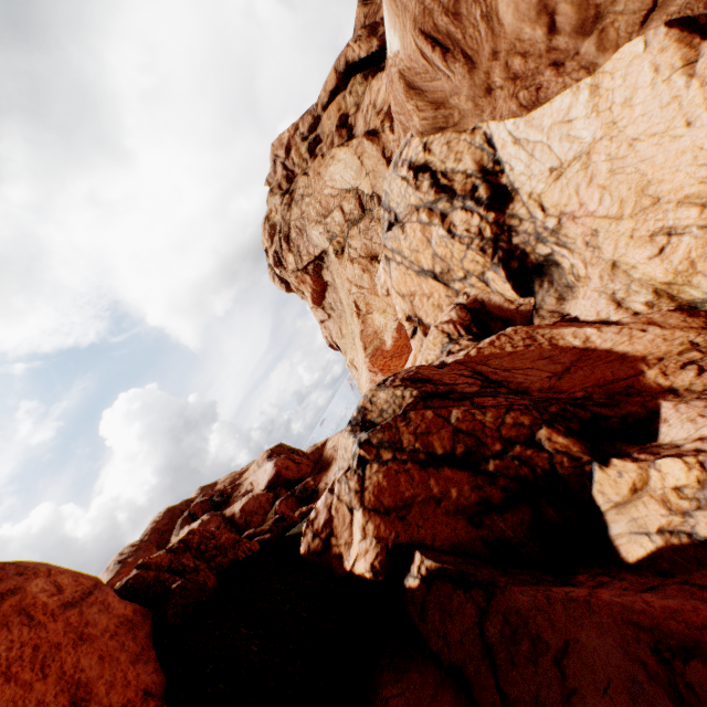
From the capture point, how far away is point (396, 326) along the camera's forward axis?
26.3 metres

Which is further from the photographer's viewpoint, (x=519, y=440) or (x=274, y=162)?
(x=274, y=162)

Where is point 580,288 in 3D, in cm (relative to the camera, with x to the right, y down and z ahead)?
(725, -207, 1130)

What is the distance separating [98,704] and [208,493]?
2247 inches

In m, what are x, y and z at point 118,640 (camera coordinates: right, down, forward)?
(-4.50, 5.50, 6.78)

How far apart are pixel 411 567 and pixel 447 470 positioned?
2.02 meters

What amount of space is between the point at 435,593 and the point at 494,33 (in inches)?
589

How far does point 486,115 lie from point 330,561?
15.2 m

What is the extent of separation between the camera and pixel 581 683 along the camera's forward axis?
3805mm

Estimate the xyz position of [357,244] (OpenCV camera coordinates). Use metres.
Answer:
(0.30, -8.51, 27.64)

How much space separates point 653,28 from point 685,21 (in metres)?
0.62

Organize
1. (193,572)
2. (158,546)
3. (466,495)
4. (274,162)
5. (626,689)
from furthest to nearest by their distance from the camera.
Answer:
(158,546) → (274,162) → (193,572) → (466,495) → (626,689)

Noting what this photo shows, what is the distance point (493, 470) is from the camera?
289 inches

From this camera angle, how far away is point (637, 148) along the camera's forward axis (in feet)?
30.2

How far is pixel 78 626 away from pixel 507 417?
9280 millimetres

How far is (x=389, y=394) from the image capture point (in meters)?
9.75

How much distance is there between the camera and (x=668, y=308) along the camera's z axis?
859cm

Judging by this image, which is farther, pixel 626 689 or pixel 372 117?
pixel 372 117

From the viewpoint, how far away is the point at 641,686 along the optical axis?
3350 mm

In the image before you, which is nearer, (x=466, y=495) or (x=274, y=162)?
(x=466, y=495)

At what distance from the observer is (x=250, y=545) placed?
10094mm

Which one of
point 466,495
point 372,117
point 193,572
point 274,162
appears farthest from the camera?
point 274,162

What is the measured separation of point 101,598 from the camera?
24.6 feet
